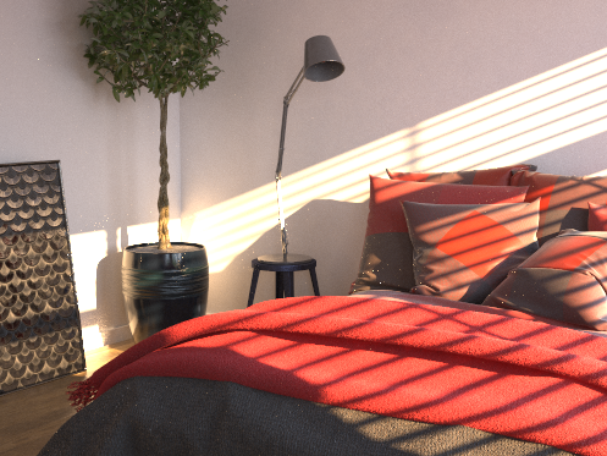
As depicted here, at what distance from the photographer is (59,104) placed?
553 cm

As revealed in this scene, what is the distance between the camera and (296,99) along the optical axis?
5823 mm

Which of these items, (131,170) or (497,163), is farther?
(131,170)

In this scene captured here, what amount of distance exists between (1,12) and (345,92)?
1.69m

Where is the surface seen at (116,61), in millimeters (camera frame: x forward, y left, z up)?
(5337, 887, 796)

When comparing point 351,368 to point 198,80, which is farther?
point 198,80

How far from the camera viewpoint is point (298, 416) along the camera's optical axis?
323 centimetres

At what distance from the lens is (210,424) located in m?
3.33

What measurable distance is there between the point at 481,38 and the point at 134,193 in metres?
2.09

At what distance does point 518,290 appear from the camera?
4102 mm

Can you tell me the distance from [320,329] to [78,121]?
2.63 m

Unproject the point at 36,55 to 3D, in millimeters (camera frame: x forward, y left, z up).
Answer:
(5384, 1272, 826)

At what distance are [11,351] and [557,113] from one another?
2.73 metres

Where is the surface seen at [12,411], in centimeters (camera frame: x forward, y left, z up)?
(474, 122, -78)

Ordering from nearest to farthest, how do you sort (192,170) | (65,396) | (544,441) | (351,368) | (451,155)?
(544,441), (351,368), (65,396), (451,155), (192,170)

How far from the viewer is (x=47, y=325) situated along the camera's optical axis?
5.21 m

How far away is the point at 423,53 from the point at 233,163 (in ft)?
4.33

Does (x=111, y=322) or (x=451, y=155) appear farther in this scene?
(x=111, y=322)

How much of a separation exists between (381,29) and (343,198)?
90 centimetres

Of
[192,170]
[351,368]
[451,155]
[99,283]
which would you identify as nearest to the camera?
[351,368]

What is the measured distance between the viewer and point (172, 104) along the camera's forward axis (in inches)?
245

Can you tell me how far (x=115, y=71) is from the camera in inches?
217

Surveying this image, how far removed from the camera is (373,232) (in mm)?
4845
